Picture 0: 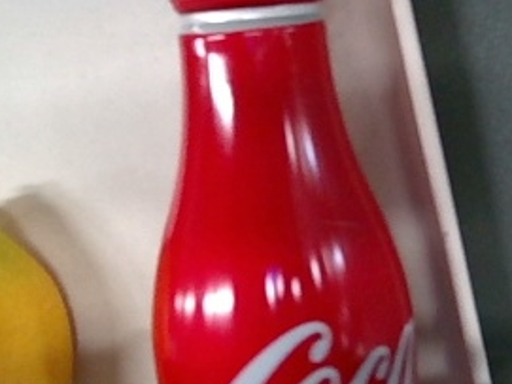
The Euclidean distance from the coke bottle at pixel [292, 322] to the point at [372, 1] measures 7.4 cm.
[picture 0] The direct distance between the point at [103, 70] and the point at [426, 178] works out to 8.5 cm.
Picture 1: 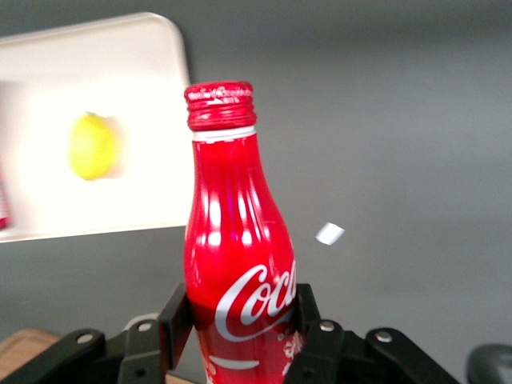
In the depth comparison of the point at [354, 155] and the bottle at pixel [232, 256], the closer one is the bottle at pixel [232, 256].
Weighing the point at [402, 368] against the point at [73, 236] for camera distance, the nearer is the point at [402, 368].
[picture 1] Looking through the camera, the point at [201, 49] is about 37.8 cm away.
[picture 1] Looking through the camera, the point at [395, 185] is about 38.5 cm away.
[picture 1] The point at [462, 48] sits 35.0 cm from the camera.
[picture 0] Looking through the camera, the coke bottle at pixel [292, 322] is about 12.7 cm away.
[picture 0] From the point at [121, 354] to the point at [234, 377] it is 7.9 cm.
